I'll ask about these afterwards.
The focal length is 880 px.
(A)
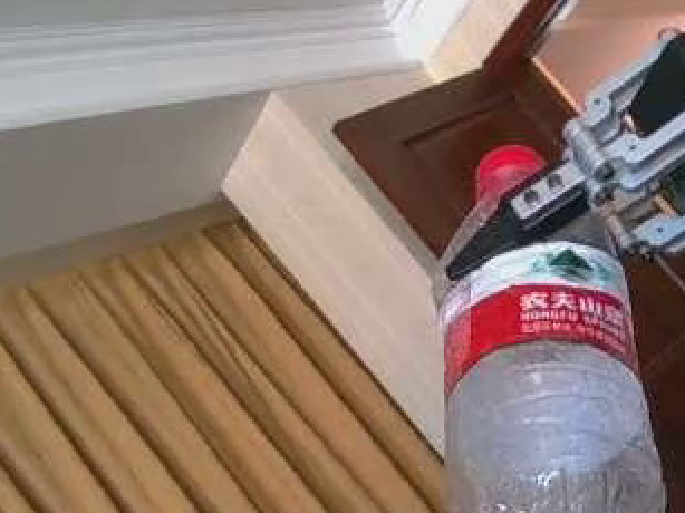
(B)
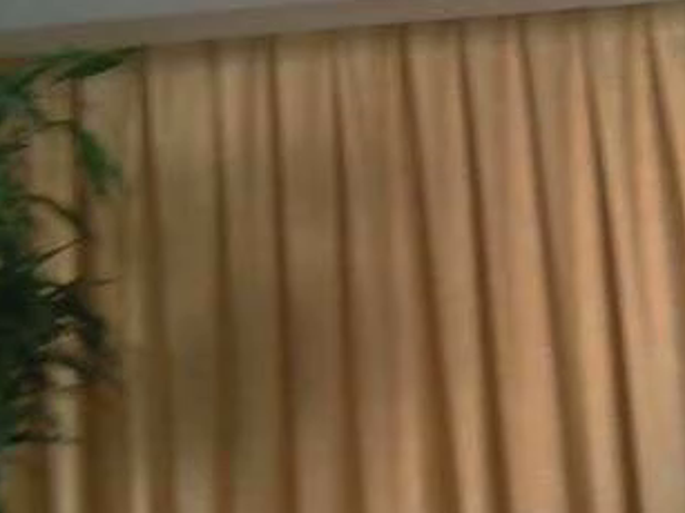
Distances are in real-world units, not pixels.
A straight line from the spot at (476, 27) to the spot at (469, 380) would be 99 cm long.
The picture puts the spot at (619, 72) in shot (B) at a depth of 241 cm.
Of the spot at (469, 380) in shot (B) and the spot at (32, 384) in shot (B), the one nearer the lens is the spot at (32, 384) in shot (B).
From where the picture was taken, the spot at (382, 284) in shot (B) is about 238 cm away.
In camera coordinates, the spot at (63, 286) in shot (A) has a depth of 293 cm.
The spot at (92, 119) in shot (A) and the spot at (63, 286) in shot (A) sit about 87 cm from each other.
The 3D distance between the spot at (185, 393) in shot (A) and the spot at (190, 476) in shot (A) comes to 30 cm.
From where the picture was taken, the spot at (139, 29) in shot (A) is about 239 cm away.
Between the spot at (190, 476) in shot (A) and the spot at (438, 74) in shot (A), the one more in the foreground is the spot at (190, 476) in shot (A).
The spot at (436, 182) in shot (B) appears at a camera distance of 242 cm.
